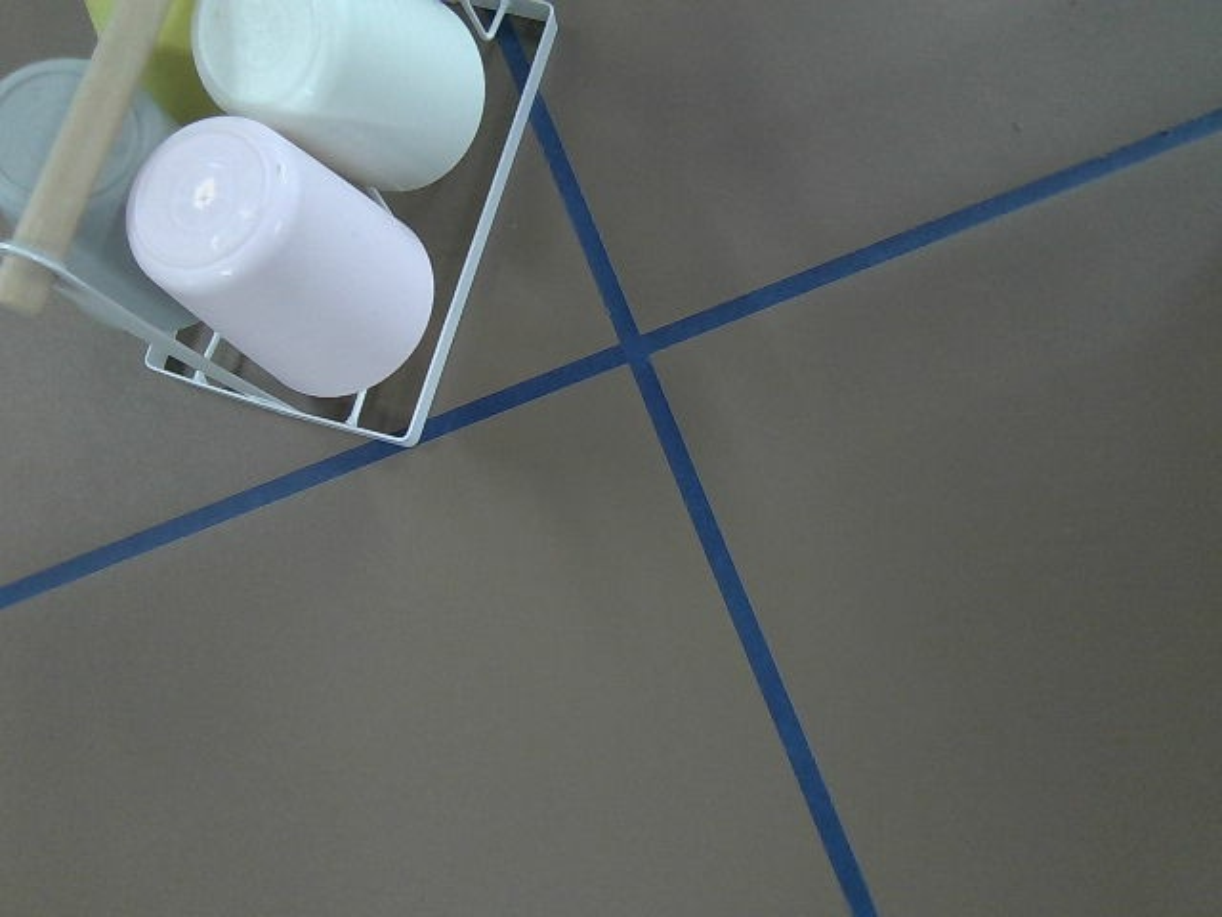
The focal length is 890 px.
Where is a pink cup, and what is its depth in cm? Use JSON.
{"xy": [249, 230], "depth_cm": 25.8}
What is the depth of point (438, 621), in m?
0.396
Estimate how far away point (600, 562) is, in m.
0.395
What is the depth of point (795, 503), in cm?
39.3
